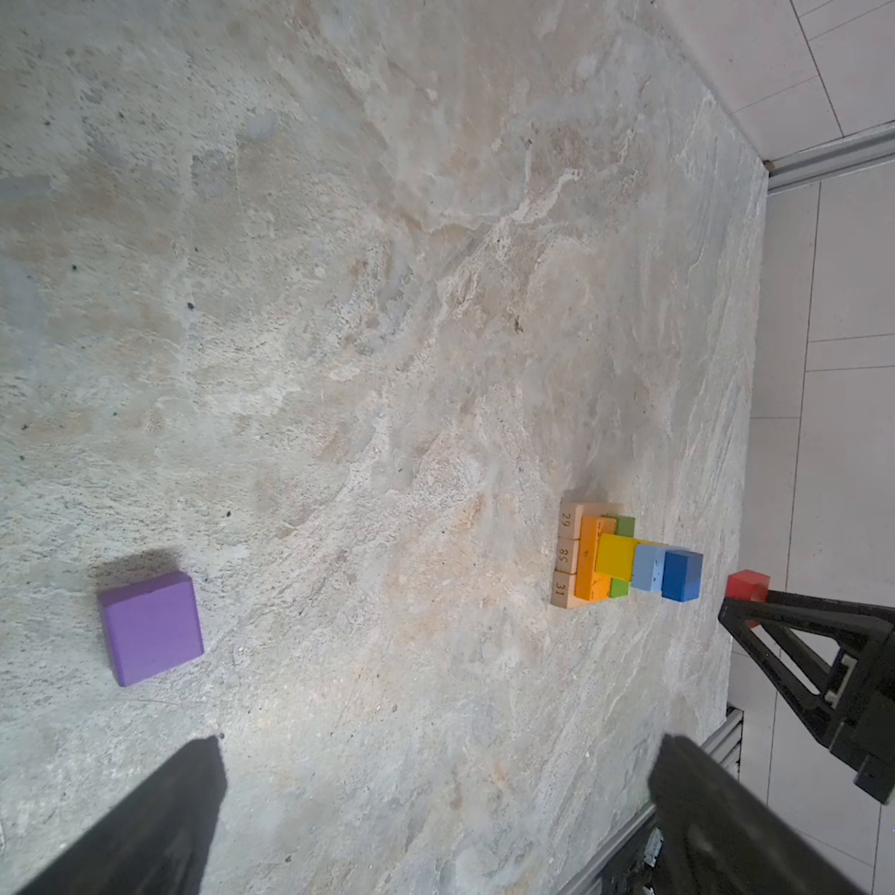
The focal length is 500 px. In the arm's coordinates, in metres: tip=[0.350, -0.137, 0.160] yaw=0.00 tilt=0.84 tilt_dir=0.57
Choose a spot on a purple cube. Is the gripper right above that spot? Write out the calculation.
Purple cube: pixel (151, 626)
Going straight down, the gripper lands at: (189, 605)
Gap right in the picture ~ -0.013 m
Gap up in the picture ~ -0.005 m
Picture right, in the arm's axes = (cos(yaw), sin(yaw)) = (cos(0.00), sin(0.00)) = (1.000, 0.000)
Picture up, in the arm's axes = (-sin(yaw), cos(yaw)) = (0.000, 1.000)
Move = gap right * picture right + gap up * picture up = -0.013 * (1.000, 0.000) + (-0.005) * (0.000, 1.000) = (-0.013, -0.005) m
New position = tip + move = (0.350, -0.137) + (-0.013, -0.005) = (0.337, -0.142) m
Distance to move = sqrt((-0.013)**2 + (-0.005)**2) = 0.014 m
Lined up (within 0.02 m)? 0.014 < 0.02, so yes
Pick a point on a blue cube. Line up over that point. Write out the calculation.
Blue cube: pixel (681, 574)
Going straight down, the gripper lands at: (189, 605)
Gap right in the picture ~ 0.290 m
Gap up in the picture ~ -0.024 m (measured in the arm's xy plane; from this camera angle, the point appears above the landing spot)
Picture right, in the arm's axes = (cos(yaw), sin(yaw)) = (cos(0.00), sin(0.00)) = (1.000, 0.000)
Picture up, in the arm's axes = (-sin(yaw), cos(yaw)) = (0.000, 1.000)
Move = gap right * picture right + gap up * picture up = 0.290 * (1.000, 0.000) + (-0.024) * (0.000, 1.000) = (0.290, -0.024) m
New position = tip + move = (0.350, -0.137) + (0.290, -0.024) = (0.640, -0.161) m
Distance to move = sqrt(0.290**2 + (-0.024)**2) = 0.291 m
Lined up before the move (within 0.02 m)? 0.291 >= 0.02, so no
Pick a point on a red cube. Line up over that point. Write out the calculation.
Red cube: pixel (748, 585)
Going straight down, the gripper lands at: (189, 605)
Gap right in the picture ~ 0.288 m
Gap up in the picture ~ -0.023 m (measured in the arm's xy plane; from this camera angle, the point appears above the landing spot)
Picture right, in the arm's axes = (cos(yaw), sin(yaw)) = (cos(0.00), sin(0.00)) = (1.000, 0.000)
Picture up, in the arm's axes = (-sin(yaw), cos(yaw)) = (0.000, 1.000)
Move = gap right * picture right + gap up * picture up = 0.288 * (1.000, 0.000) + (-0.023) * (0.000, 1.000) = (0.288, -0.023) m
New position = tip + move = (0.350, -0.137) + (0.288, -0.023) = (0.638, -0.160) m
Distance to move = sqrt(0.288**2 + (-0.023)**2) = 0.289 m
Lined up before the move (within 0.02 m)? 0.289 >= 0.02, so no
